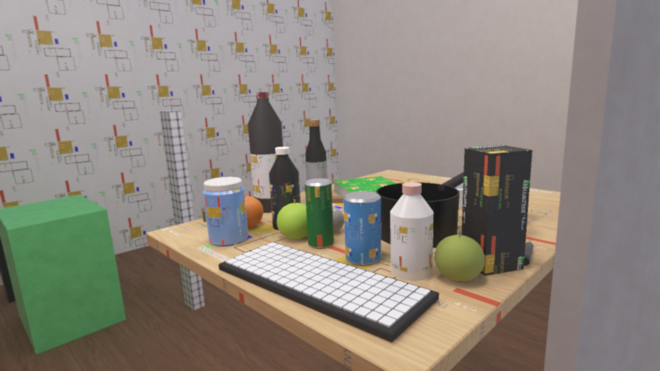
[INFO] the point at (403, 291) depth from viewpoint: 57.6 centimetres
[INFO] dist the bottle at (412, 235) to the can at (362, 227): 9.4 centimetres
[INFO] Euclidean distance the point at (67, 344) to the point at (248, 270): 203.7 centimetres
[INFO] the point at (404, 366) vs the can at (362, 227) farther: the can at (362, 227)
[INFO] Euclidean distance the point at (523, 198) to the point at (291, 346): 167.5 centimetres
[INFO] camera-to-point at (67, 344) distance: 211.0 centimetres
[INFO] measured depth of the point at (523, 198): 63.5 centimetres
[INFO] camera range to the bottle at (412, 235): 62.5 centimetres
